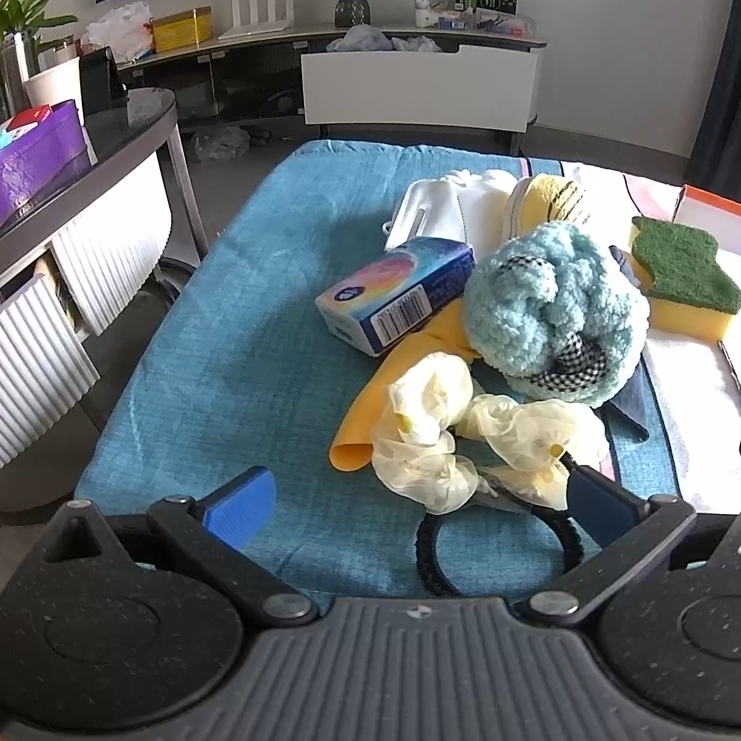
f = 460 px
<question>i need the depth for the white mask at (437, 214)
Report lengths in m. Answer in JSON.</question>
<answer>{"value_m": 0.299}</answer>
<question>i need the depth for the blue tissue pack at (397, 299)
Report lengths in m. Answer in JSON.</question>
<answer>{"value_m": 0.215}</answer>
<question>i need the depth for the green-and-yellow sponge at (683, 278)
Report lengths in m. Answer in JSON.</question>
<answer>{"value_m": 0.247}</answer>
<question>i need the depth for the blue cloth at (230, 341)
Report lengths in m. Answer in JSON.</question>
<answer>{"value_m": 0.246}</answer>
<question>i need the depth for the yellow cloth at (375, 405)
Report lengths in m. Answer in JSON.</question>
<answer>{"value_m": 0.184}</answer>
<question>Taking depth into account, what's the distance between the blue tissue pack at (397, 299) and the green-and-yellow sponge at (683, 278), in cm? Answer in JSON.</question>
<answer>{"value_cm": 17.8}</answer>
